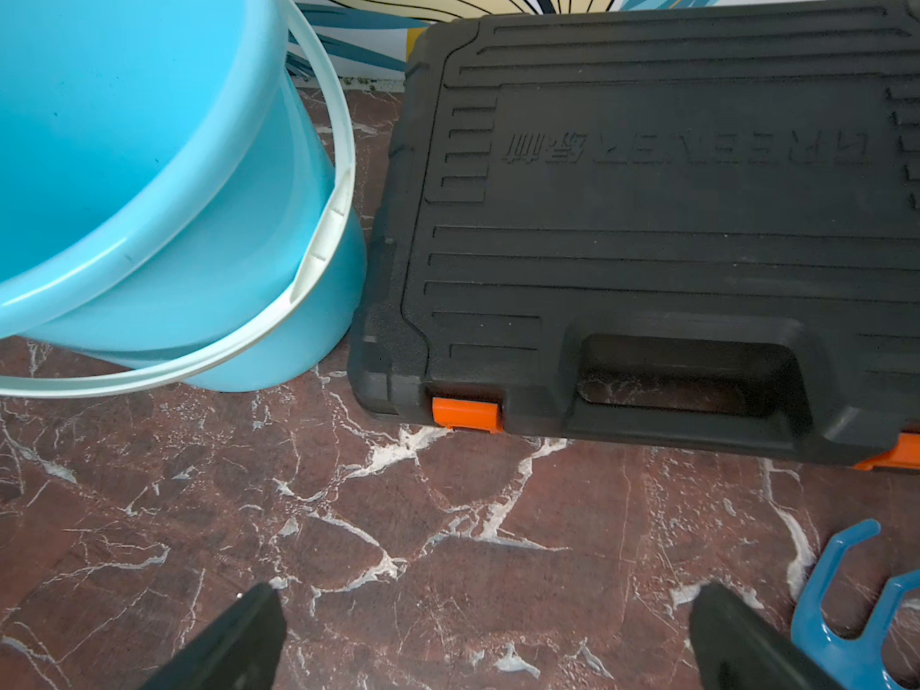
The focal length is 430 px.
Query: Relative to the gripper, how far over to the left or right is the black case at (742, 194)?
Result: Right: 141 millimeters.
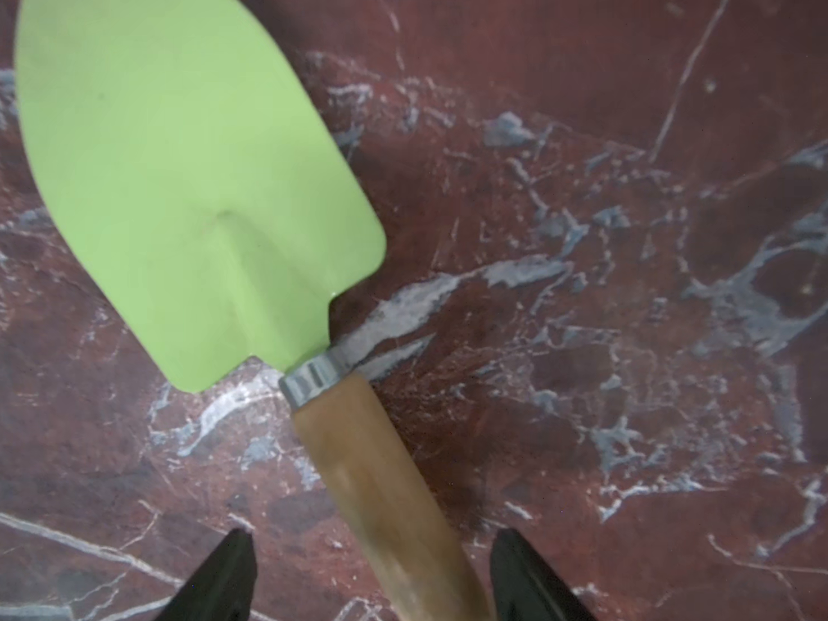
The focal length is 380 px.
Query: Relative to the gripper, how far over to the left or right is the green trowel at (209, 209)?
Result: Left: 43 millimeters.
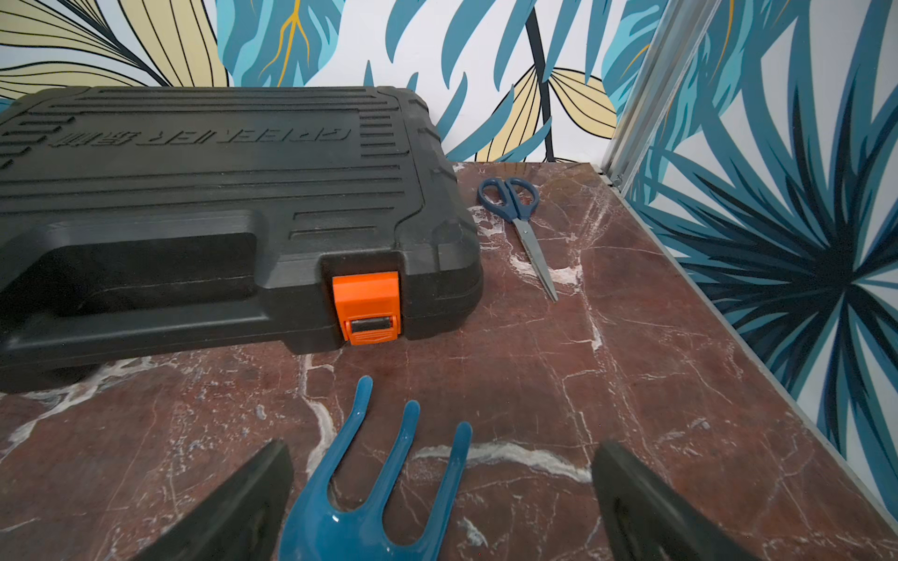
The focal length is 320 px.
Query: Relative to the gripper, how far over to the left or right is the blue fork-rake?
Result: Left: 55 millimeters.
